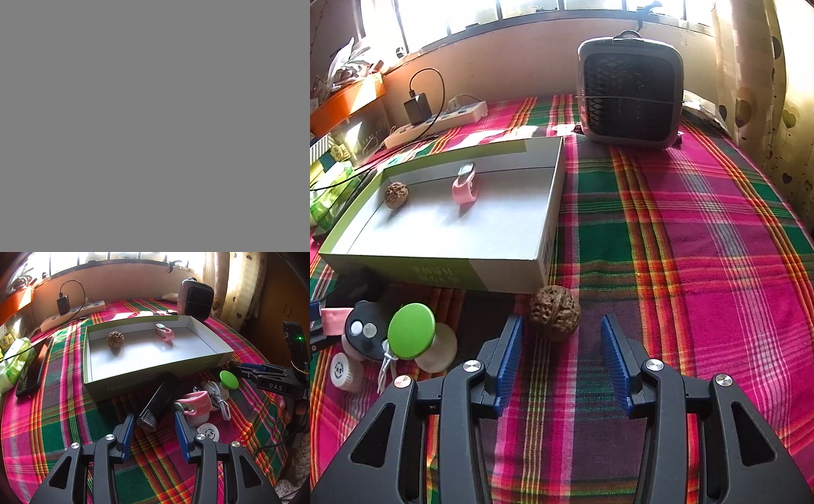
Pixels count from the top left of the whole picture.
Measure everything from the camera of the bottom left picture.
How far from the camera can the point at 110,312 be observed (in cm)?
31.3

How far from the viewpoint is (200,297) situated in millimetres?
263

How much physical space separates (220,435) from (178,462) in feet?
0.211

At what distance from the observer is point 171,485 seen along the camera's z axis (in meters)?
0.086

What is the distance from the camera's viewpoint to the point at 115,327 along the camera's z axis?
0.206 metres

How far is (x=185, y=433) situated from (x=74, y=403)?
0.134 meters

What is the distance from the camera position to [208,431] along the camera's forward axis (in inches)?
4.21

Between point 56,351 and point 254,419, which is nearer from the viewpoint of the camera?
point 254,419

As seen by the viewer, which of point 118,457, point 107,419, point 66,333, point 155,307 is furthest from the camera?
point 155,307

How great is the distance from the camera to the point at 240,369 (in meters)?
0.170

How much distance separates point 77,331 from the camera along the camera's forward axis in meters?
0.233

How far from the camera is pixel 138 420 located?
105 millimetres

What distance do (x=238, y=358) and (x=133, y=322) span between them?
257mm

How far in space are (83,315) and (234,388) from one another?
44.9 cm

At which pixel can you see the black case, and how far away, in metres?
(159, 399), 0.119 metres

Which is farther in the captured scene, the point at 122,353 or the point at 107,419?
the point at 122,353

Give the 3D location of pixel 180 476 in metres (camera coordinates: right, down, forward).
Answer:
(0.026, 0.094, 0.092)

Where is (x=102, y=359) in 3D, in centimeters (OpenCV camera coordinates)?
(-8.3, -3.8, 17.5)
